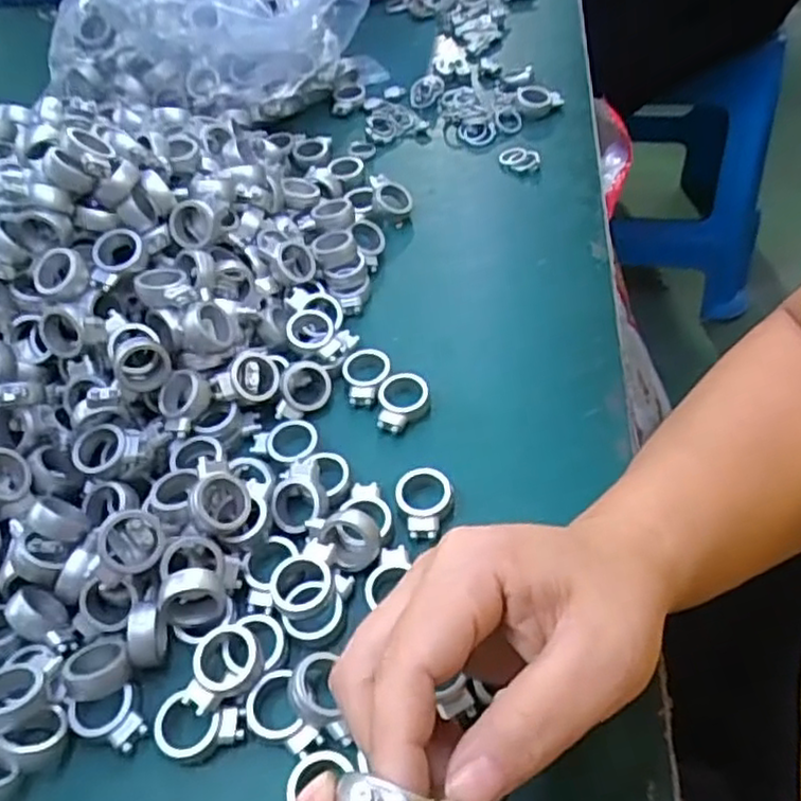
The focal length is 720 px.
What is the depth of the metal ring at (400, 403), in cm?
36.8
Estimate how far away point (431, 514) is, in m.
0.326
